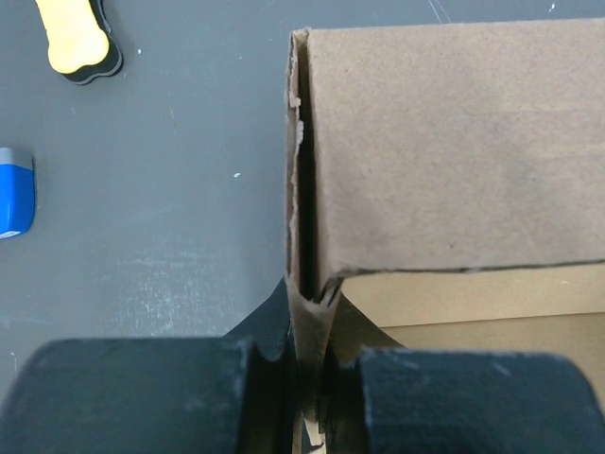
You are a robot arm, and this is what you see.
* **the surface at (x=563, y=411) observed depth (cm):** 3.0
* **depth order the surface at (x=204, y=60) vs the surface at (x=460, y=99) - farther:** surface at (x=204, y=60)
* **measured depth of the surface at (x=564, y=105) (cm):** 7.6
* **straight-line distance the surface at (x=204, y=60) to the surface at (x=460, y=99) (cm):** 21.1
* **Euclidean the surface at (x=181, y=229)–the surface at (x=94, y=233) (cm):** 5.7
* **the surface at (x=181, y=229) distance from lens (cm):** 23.5
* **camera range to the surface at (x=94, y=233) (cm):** 23.5
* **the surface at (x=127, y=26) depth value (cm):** 24.4
